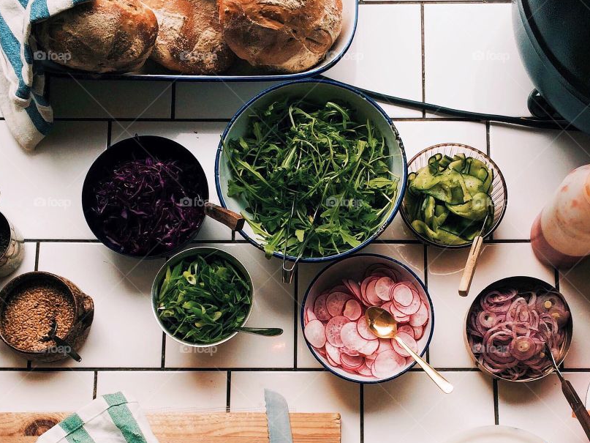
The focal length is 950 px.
(1) Before the grasp: does the bowl of arugula at 311,170 fit within a 40 cm grip aperture? Answer yes or no.
Solution: Yes.
(2) How wide is the white ceramic bowl at 357,273, so I know how far to open the claw in cm? Digits only.
Solution: 14.6
(3) Work out how far the bowl of sliced radish at 350,324 is from the camera's viewpoint. Report lengths in cm. Digits only.
Solution: 106.3
